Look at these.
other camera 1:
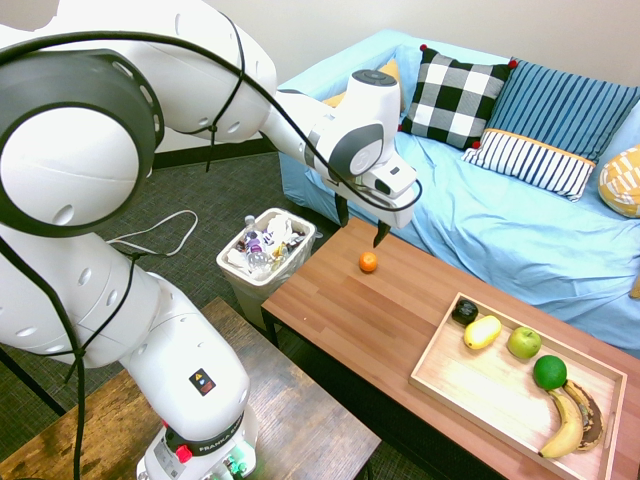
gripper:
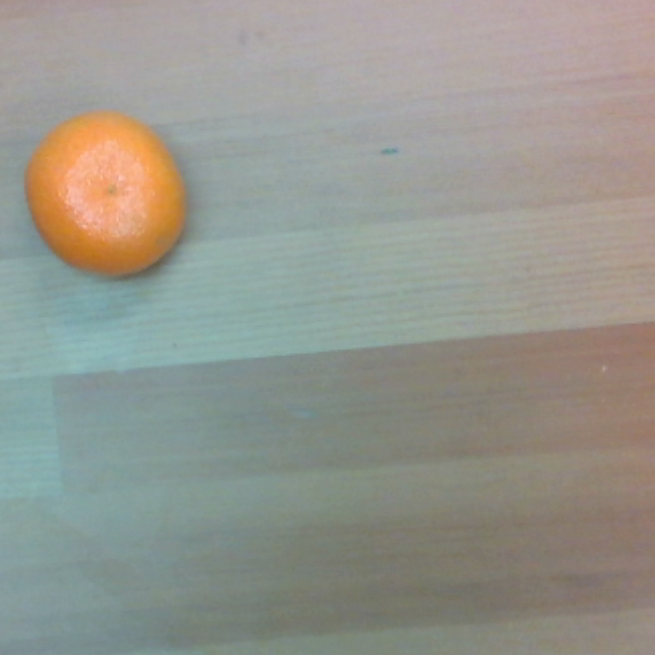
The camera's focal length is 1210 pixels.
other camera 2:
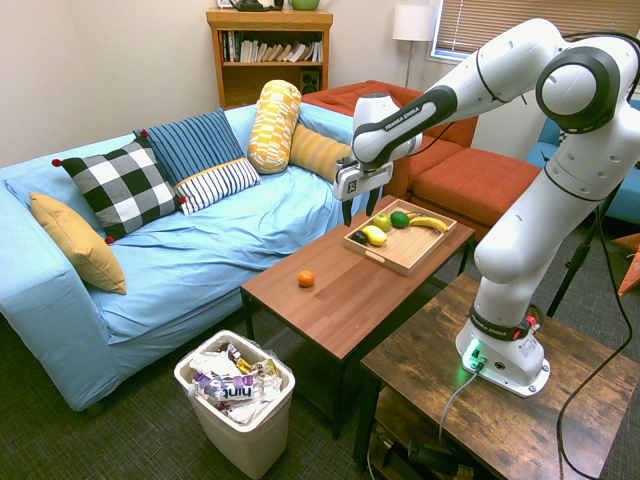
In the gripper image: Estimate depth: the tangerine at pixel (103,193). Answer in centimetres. Roughly 40.8 cm
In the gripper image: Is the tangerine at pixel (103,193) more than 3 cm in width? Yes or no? Yes
